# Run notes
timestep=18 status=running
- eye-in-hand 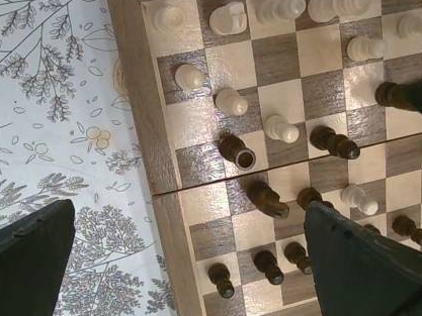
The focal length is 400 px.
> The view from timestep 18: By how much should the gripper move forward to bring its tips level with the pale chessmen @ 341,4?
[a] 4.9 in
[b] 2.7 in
a
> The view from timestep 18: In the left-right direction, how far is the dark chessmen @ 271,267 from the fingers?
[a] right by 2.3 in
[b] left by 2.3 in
a
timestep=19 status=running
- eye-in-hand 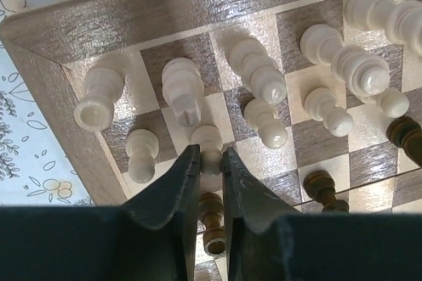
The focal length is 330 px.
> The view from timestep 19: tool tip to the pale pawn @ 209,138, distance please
0.5 in.
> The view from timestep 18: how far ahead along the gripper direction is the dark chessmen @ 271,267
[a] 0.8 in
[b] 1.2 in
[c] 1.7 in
c
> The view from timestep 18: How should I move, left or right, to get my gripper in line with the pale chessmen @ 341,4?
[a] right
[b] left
a
